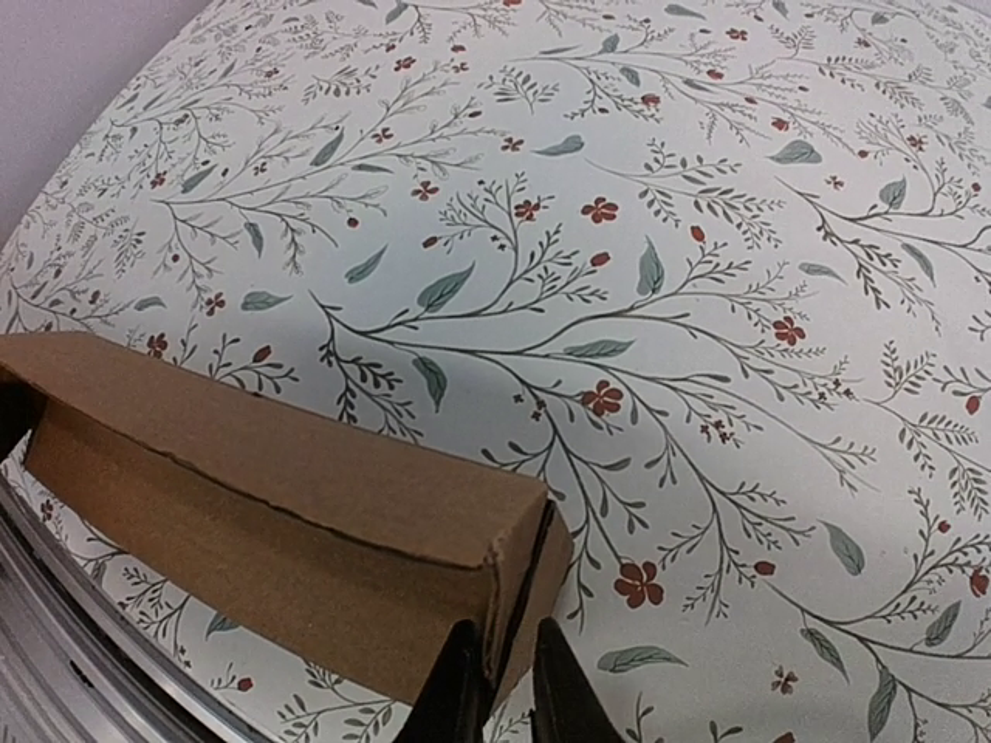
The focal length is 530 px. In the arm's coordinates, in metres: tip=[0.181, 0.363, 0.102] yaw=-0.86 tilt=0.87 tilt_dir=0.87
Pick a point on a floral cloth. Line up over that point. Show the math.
Floral cloth: at (648, 256)
Going straight down, the gripper lands at: (550, 616)
Error right in the image ~ 0.052 m
Error up in the image ~ 0.149 m
Image right, in the arm's axes = (cos(yaw), sin(yaw)) = (cos(-0.86), sin(-0.86)) = (0.652, -0.758)
Image up, in the arm's axes = (-sin(yaw), cos(yaw)) = (0.758, 0.652)
Move = error right * image right + error up * image up = 0.052 * (0.652, -0.758) + 0.149 * (0.758, 0.652) = (0.147, 0.058) m
New position = tip + move = (0.181, 0.363) + (0.147, 0.058) = (0.328, 0.421) m
Distance to move = sqrt(0.147**2 + 0.058**2) = 0.158 m
Already lined up (within 0.02 m)? 0.158 >= 0.02, so no
